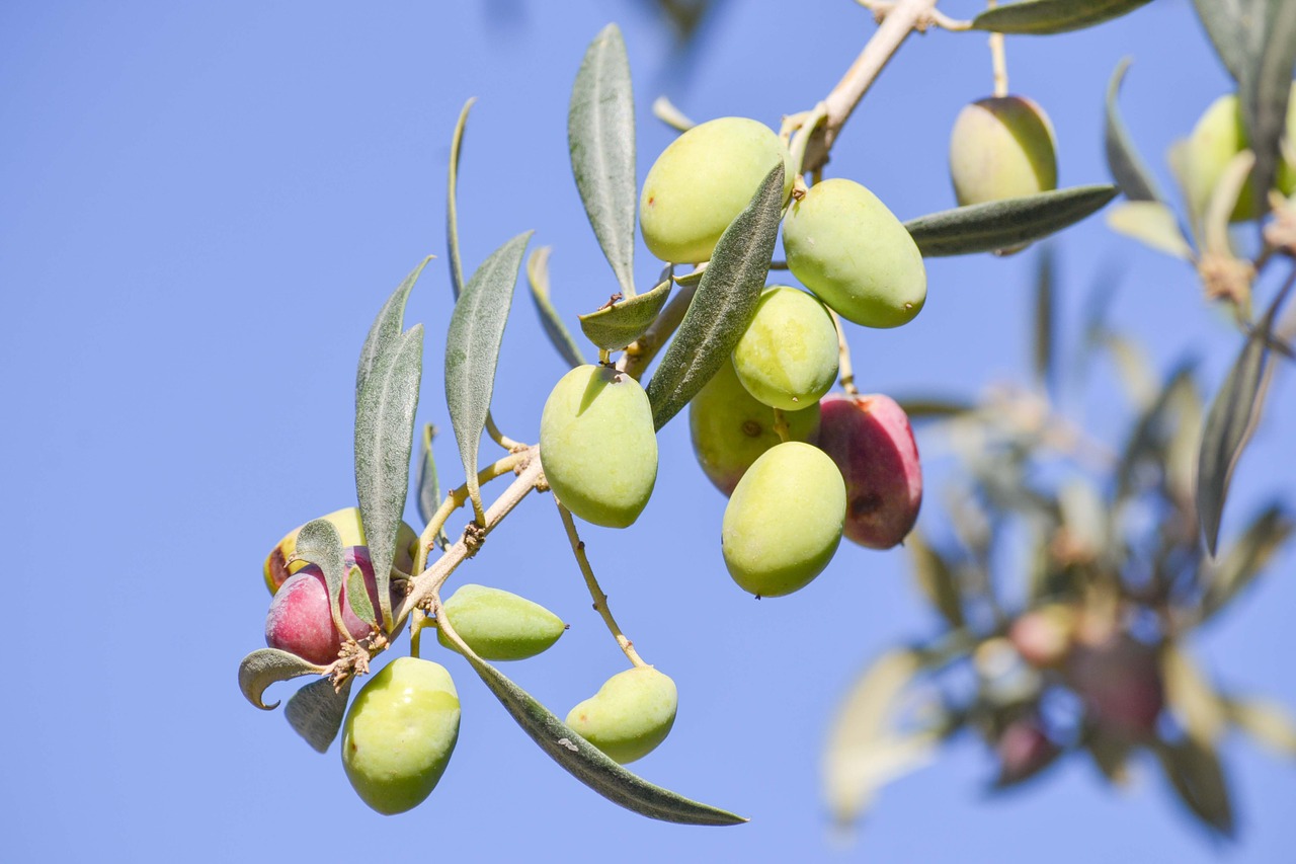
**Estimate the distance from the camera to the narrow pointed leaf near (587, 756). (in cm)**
~24 cm

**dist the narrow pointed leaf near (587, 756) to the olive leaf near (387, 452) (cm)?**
~5 cm

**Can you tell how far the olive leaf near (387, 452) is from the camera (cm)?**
~25 cm

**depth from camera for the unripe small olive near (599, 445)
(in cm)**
~23 cm

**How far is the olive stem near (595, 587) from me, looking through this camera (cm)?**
~25 cm

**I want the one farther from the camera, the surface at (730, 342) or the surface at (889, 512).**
The surface at (889, 512)

